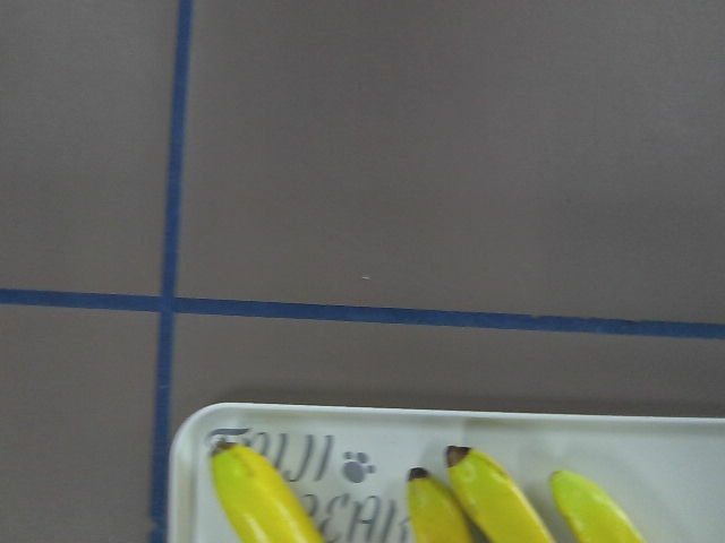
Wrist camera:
Operator: please estimate depth for pixel x=242, y=192
Robot: 35.8 centimetres
Operator: Range to pixel x=608, y=226?
Robot: 35.9 centimetres
Operator: Find the real distance, not the image one, between pixel x=242, y=192 and pixel x=261, y=238.
Robot: 3.4 centimetres
Operator: Distance from pixel x=513, y=178 to pixel x=608, y=226?
Robot: 7.2 centimetres
Operator: I need to know if pixel x=87, y=449 is closer than 17 centimetres to the camera. (yes/no)
Robot: no
Operator: Estimate depth: pixel x=656, y=304.
Robot: 35.4 centimetres
Operator: Please tell me the depth of pixel x=261, y=238 as seen from the camera.
Robot: 35.6 centimetres
Operator: what depth is pixel x=488, y=173 at
Robot: 36.2 centimetres
